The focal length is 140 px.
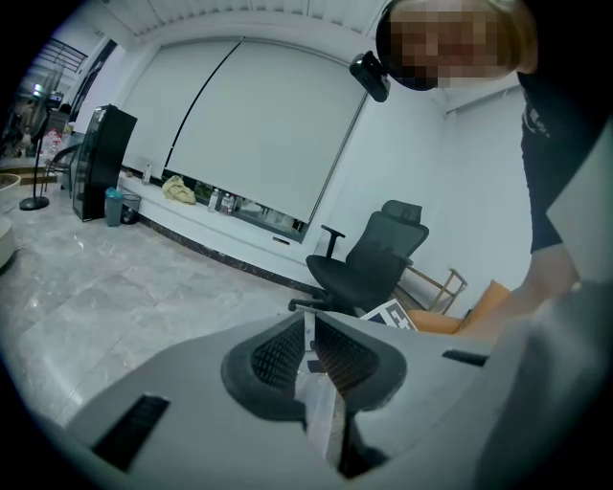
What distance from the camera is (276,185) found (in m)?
1.259

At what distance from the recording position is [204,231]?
110.9 centimetres

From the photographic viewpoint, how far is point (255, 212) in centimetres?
149.0

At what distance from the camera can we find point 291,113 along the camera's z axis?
1101 mm

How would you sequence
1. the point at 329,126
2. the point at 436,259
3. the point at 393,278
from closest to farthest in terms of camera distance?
the point at 393,278 < the point at 436,259 < the point at 329,126

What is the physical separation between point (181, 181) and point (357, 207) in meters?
1.674

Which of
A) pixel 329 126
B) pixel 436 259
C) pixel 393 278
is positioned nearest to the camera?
pixel 393 278

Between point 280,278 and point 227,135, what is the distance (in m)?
1.465

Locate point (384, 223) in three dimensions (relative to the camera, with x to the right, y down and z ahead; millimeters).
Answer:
(622, -148, 1124)

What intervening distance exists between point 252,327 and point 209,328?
79.7 centimetres

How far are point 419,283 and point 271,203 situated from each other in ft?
5.026

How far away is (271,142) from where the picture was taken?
115.5cm

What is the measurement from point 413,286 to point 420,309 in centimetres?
27.3

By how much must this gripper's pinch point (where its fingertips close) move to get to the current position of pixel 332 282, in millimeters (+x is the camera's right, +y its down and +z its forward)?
(116, 173, 651)

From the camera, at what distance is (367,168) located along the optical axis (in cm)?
113.4

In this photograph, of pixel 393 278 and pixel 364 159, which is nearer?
pixel 393 278

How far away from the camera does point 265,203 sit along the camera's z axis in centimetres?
128.9

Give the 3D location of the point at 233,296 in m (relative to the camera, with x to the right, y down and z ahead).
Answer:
(-0.525, 0.378, 0.887)

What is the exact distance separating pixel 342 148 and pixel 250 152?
2.826ft

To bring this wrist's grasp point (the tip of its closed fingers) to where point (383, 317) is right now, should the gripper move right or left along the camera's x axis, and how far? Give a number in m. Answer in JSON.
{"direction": "right", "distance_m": 0.076}

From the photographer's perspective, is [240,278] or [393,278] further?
[240,278]

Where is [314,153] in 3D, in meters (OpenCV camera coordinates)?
(0.043, -0.815, 1.223)

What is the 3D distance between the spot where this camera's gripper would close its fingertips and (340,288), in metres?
0.657

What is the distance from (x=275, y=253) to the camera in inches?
47.82

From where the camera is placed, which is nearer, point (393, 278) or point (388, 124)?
point (393, 278)

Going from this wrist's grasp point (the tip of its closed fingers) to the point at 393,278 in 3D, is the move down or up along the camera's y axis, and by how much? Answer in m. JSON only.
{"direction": "down", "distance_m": 0.156}

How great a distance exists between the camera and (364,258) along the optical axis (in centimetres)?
110.5
